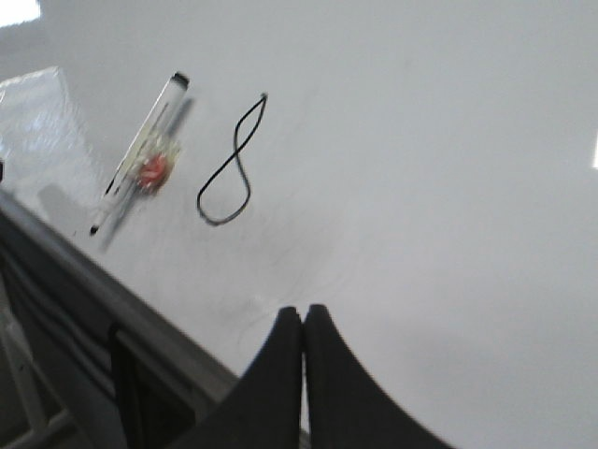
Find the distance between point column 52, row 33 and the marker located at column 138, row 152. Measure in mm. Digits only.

359

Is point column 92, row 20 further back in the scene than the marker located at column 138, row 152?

Yes.

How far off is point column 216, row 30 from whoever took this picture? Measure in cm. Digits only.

41.5

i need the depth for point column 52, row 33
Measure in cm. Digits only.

61.0

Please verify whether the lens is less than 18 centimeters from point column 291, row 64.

No.

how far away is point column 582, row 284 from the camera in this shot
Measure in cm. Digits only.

19.8

